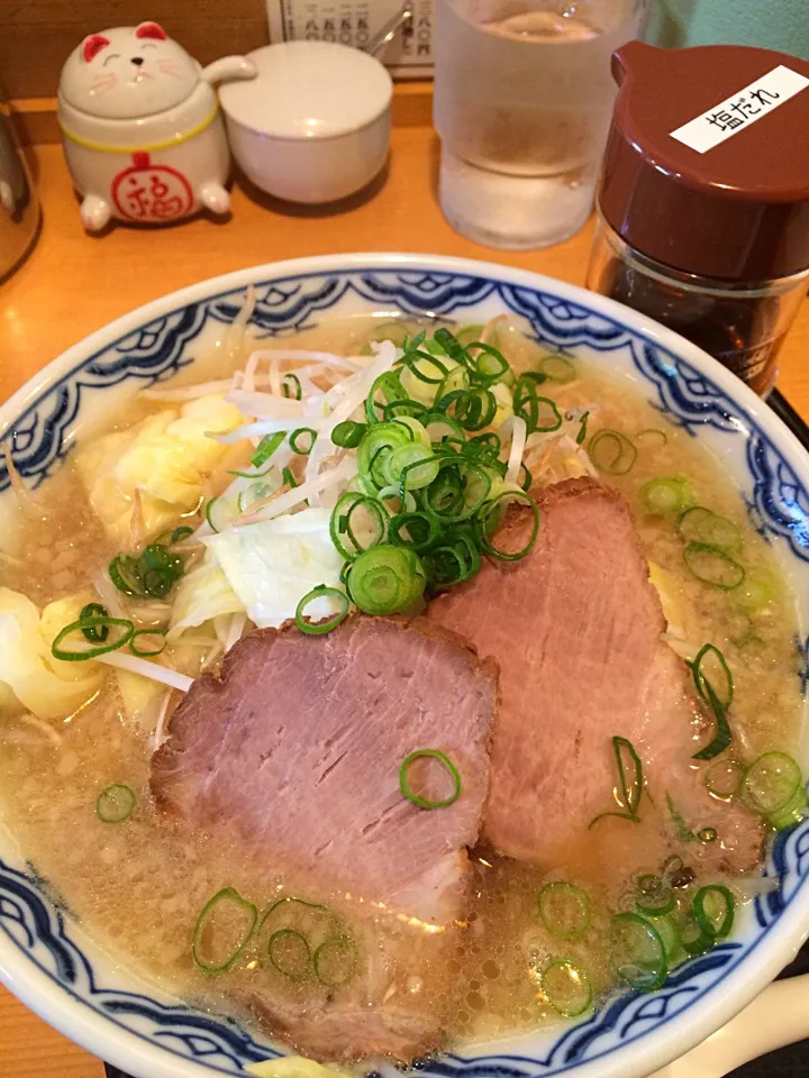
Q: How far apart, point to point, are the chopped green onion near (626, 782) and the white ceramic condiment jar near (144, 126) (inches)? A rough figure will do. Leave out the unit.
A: 11
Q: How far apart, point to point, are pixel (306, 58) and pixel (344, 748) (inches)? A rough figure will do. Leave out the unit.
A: 11
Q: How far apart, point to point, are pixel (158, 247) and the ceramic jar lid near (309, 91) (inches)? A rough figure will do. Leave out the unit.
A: 3
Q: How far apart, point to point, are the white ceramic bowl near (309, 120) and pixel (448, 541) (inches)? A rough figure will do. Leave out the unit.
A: 8
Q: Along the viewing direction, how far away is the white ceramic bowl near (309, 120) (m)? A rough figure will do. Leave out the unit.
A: 0.46
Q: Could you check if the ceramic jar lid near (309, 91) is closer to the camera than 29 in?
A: Yes.
